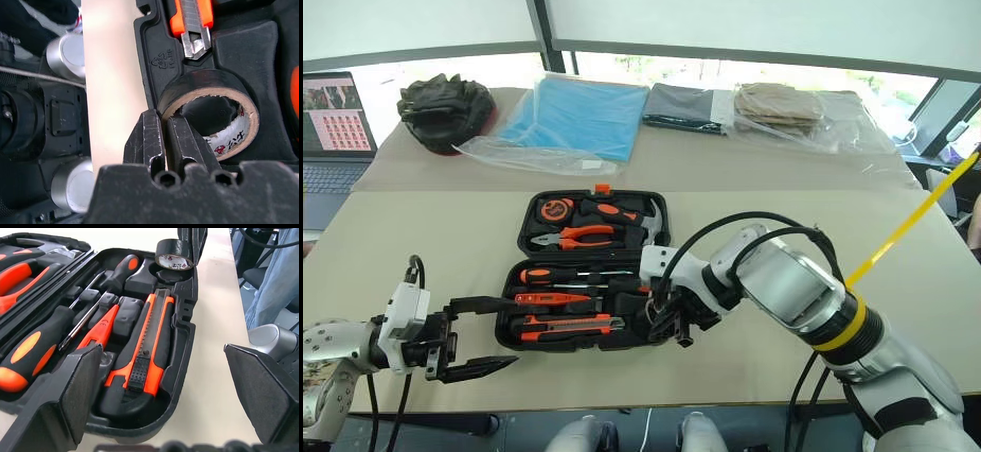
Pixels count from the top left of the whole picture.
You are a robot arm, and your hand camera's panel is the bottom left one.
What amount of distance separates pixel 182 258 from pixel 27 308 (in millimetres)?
176

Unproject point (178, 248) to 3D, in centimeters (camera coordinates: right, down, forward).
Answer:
(3.4, -10.6, 21.1)

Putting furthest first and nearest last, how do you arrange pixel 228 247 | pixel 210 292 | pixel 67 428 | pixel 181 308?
1. pixel 228 247
2. pixel 210 292
3. pixel 181 308
4. pixel 67 428

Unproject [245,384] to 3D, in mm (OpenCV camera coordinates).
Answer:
(42, 19, 81)

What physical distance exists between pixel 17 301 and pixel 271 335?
427mm

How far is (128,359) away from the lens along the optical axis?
0.473 ft

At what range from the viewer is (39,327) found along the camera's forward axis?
15.3cm

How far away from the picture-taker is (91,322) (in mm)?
172

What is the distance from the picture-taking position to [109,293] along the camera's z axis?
194 mm

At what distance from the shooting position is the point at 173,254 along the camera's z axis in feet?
0.699

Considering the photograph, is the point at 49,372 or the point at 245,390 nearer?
the point at 245,390

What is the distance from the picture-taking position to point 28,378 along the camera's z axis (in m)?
0.129

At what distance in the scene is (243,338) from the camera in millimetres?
198

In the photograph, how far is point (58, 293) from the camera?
0.189 m

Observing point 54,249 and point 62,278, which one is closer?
point 62,278

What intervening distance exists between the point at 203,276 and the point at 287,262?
0.676 metres

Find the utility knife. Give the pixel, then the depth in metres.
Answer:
(147,344), 0.153 metres
